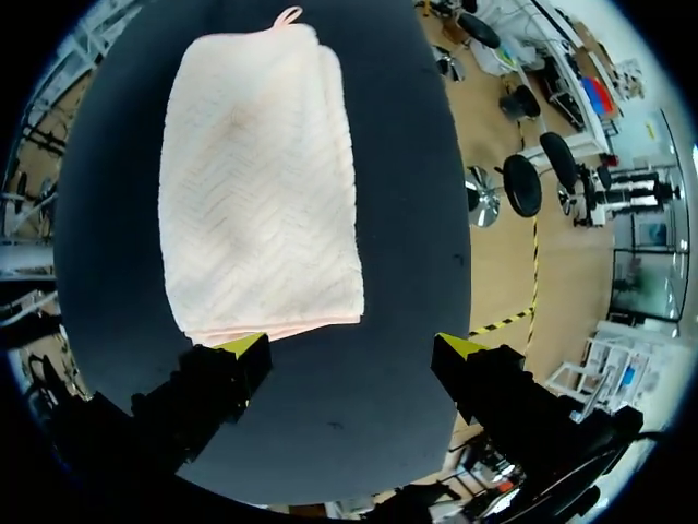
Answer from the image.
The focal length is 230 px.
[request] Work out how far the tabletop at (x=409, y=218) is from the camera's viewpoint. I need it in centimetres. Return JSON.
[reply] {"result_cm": 25.2}
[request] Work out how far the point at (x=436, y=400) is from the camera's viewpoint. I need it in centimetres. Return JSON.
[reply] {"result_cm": 27.9}
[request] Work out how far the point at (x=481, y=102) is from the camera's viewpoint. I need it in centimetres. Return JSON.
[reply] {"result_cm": 112.5}
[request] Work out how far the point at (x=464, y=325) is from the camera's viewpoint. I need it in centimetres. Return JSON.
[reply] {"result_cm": 27.9}
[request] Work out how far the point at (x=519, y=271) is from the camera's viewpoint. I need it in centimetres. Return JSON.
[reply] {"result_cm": 124.1}
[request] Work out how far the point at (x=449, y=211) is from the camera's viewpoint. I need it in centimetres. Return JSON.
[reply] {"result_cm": 26.4}
